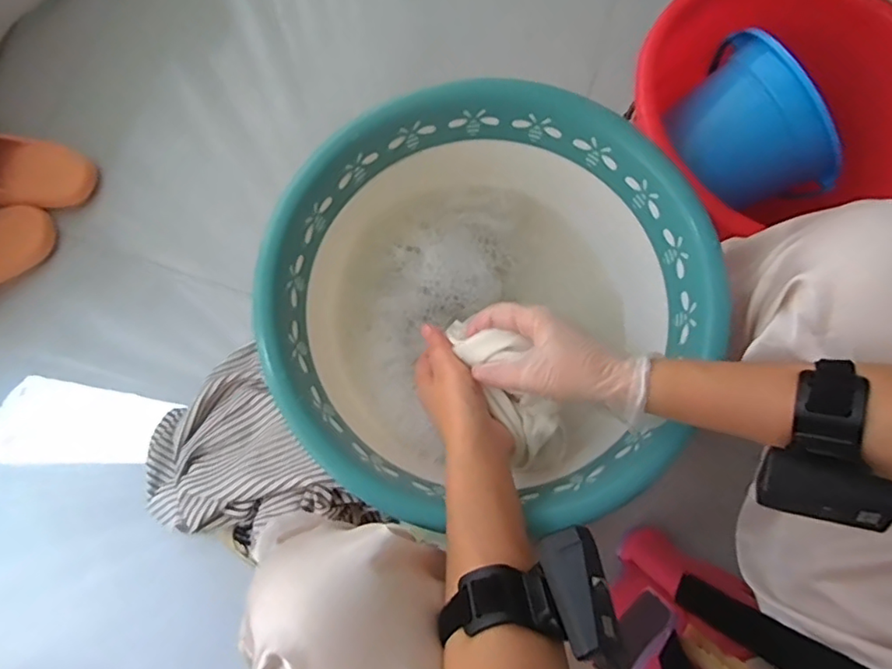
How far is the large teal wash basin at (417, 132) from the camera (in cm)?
51.3
